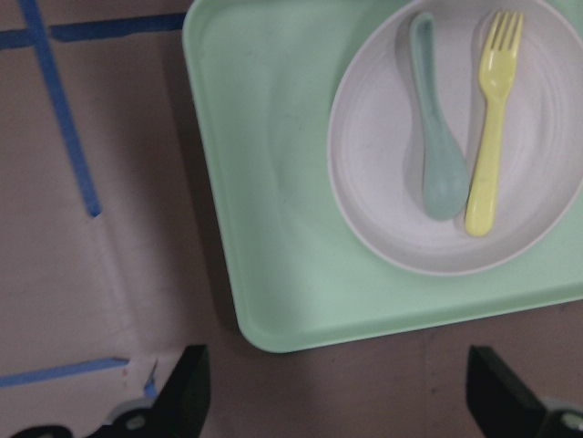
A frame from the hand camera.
Camera distance of the plate located at (383,165)? Tell me briefly.
It's 31.7 cm away.
Camera distance of point (189,148)? Tell me briefly.
It's 29.1 cm away.
Camera distance of point (127,304)? Tell me briefly.
It's 31.6 cm away.
Camera distance of point (90,88)? Tell me briefly.
It's 26.9 cm away.
Camera distance of point (355,85)? Tell me briefly.
It's 29.6 cm away.
